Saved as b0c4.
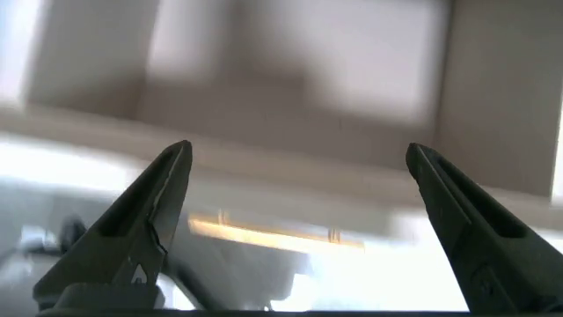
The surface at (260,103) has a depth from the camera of 335 mm.
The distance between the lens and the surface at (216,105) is 336 mm.
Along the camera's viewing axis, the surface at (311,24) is 328 mm out.
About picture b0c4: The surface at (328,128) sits 336 mm from the camera.
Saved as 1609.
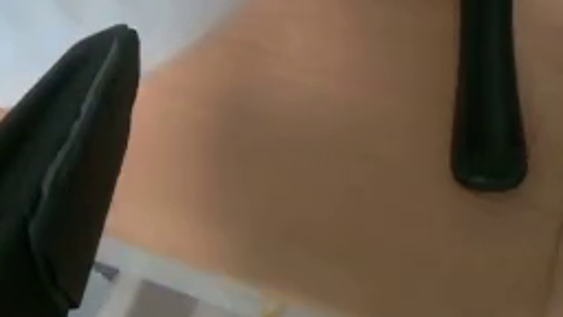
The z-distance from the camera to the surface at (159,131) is 218 mm.
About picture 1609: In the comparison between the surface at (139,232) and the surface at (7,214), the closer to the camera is the surface at (7,214).
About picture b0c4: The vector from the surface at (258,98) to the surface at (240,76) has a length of 33 mm.
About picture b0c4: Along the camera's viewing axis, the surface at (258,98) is 335 mm out.
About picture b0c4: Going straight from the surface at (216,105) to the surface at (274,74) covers 77 mm.
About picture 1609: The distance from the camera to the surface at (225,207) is 206 mm.
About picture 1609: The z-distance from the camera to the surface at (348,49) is 222 mm.
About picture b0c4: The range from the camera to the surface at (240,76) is 334 mm.
